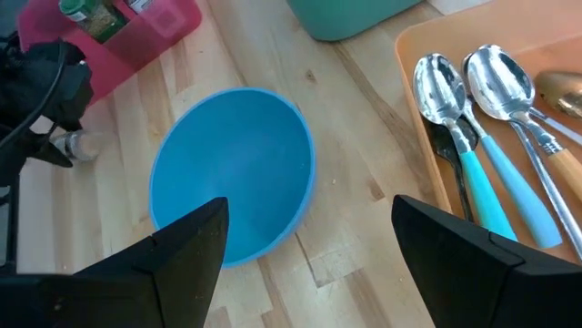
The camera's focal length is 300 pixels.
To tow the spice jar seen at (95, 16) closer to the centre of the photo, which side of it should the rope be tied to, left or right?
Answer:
right
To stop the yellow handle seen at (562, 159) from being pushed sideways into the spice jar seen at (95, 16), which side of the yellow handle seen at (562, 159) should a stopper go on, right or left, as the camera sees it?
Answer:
left
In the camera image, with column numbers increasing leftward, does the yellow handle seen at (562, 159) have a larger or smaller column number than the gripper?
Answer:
smaller
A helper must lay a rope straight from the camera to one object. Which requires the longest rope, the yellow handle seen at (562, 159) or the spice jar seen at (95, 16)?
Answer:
the spice jar
